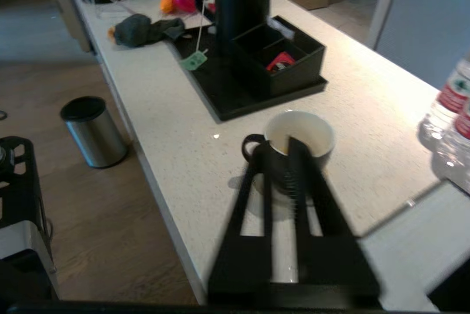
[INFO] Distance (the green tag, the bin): 98 cm.
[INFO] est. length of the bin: 38 cm.
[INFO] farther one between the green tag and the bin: The bin.
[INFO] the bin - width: 21 cm.
